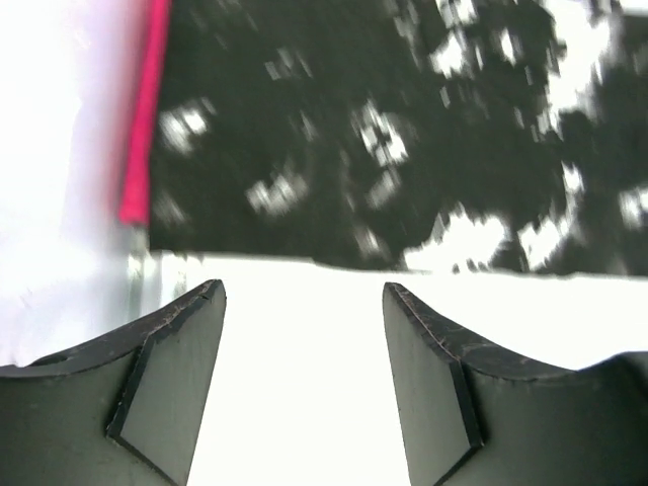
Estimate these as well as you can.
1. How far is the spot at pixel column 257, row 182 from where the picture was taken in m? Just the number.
0.233
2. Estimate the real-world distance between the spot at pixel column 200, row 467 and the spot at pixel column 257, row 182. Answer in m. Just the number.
0.204
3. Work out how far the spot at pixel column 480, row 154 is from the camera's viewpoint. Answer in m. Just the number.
0.252
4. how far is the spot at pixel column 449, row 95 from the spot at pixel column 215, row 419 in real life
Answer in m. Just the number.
0.271
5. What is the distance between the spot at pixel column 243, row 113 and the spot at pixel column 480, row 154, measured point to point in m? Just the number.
0.150
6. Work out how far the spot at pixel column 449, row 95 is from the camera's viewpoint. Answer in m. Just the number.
0.249
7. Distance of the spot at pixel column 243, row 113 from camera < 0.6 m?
Yes.
